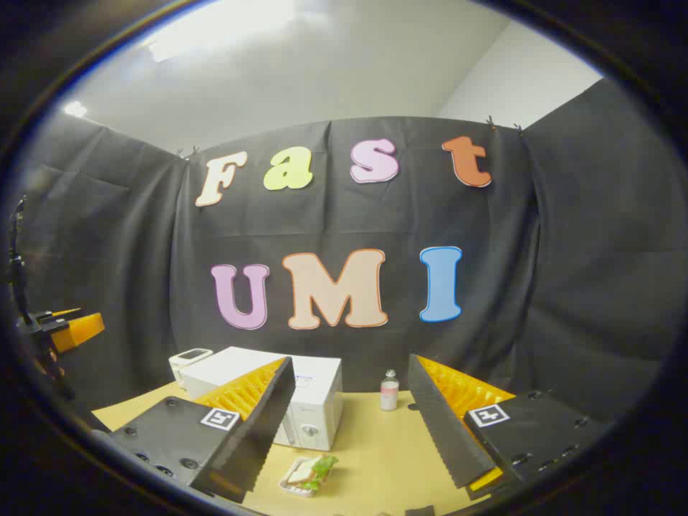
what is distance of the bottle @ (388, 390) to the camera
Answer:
24.3 in
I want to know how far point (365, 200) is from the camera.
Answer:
32.2 in
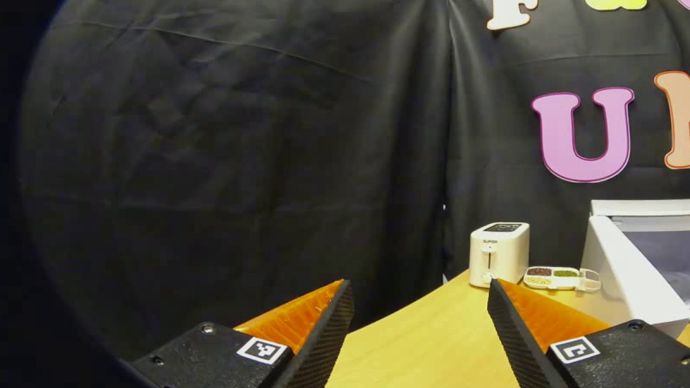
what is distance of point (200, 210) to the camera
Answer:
19.0 in
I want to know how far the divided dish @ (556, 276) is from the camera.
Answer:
20.7 in
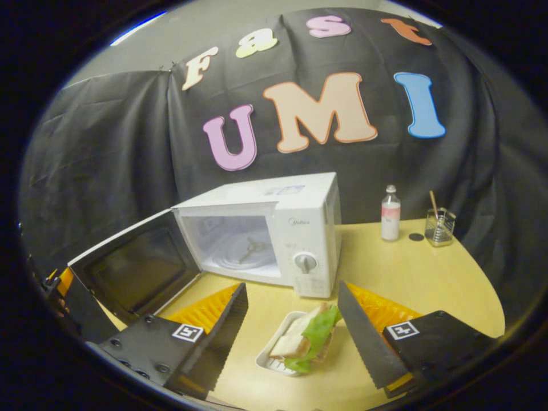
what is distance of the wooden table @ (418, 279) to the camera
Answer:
11.0 in
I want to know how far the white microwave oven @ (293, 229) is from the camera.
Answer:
11.6 in
